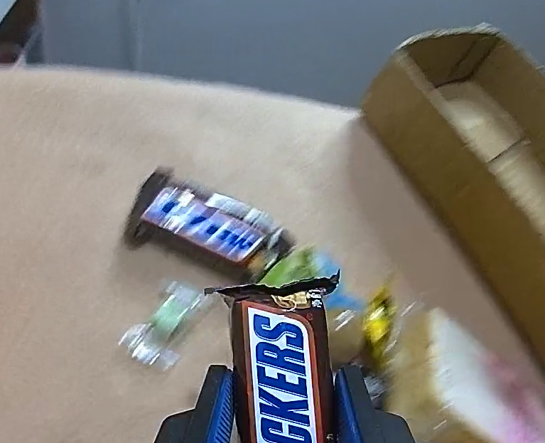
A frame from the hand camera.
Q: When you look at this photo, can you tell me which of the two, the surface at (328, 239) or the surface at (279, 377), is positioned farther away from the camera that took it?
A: surface at (328, 239)
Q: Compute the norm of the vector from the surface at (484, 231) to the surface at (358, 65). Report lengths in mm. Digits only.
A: 566
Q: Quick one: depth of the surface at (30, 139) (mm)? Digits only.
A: 219
